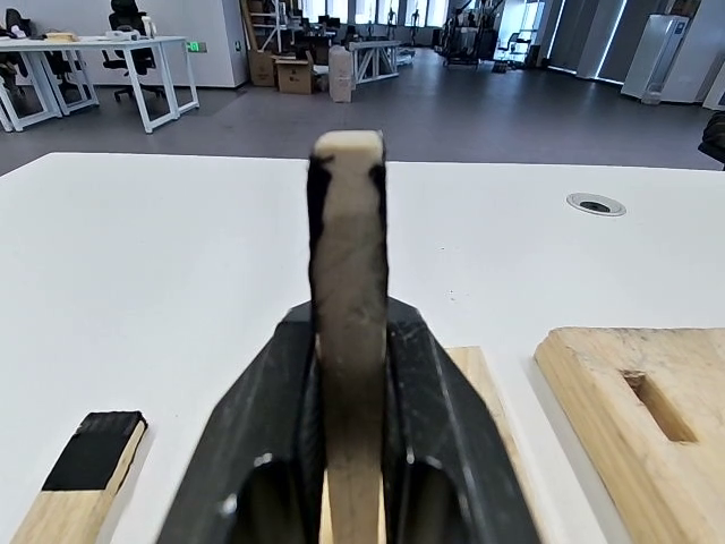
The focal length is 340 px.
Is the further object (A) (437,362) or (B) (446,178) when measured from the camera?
(B) (446,178)

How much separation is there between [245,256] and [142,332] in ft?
0.332

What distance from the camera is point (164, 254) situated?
29.7 cm

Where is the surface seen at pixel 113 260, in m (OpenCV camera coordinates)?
(-0.208, -0.025, 0.289)

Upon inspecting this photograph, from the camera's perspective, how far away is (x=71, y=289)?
256 mm

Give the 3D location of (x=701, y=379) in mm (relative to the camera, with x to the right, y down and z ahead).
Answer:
(161, 42, 162)

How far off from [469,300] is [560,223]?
0.177 meters

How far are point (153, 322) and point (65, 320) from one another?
0.059 metres

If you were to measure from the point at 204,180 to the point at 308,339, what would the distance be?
42.2 centimetres

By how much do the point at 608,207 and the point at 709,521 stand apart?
1.167ft

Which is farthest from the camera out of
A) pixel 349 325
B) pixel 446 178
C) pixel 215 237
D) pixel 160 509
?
pixel 446 178

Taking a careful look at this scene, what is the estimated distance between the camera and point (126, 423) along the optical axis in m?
0.156

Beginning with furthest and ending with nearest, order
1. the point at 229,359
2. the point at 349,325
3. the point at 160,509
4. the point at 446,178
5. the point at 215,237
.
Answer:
the point at 446,178 > the point at 215,237 > the point at 229,359 > the point at 160,509 > the point at 349,325

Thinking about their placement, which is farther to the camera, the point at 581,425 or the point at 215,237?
the point at 215,237

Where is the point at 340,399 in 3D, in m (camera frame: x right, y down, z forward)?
(-0.004, 0.021, 0.067)

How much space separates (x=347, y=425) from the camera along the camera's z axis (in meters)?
0.069

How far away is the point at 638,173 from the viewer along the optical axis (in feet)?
1.536

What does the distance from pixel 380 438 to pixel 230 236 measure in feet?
0.970

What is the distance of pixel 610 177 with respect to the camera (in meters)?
0.459

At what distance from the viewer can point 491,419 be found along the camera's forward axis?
0.190ft

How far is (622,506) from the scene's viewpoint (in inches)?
5.59

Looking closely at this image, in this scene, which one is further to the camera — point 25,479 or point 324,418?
point 25,479

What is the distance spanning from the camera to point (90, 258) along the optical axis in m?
0.289
